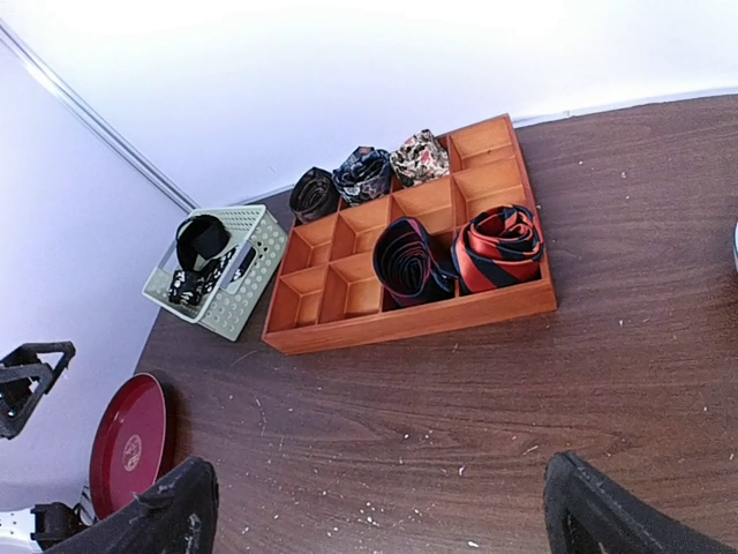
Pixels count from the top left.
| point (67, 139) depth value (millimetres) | 658 |
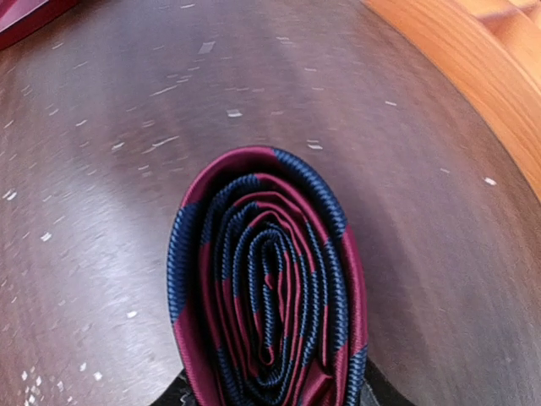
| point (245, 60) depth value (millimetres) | 165 |
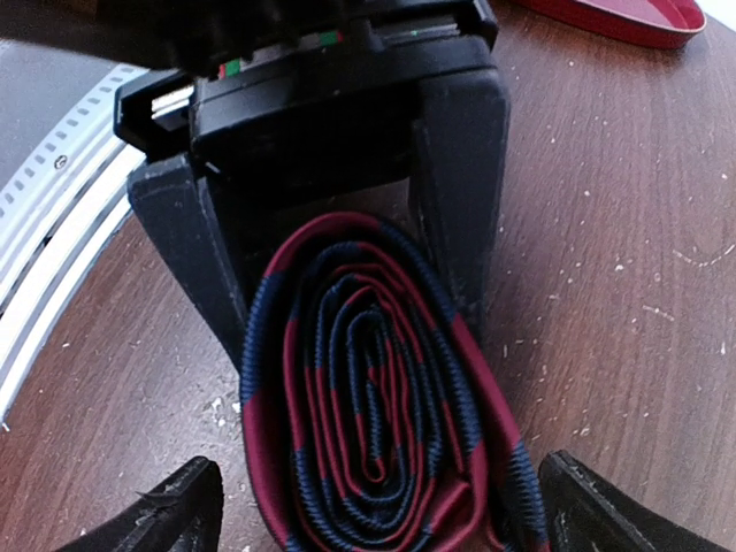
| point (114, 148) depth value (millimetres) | 186 |
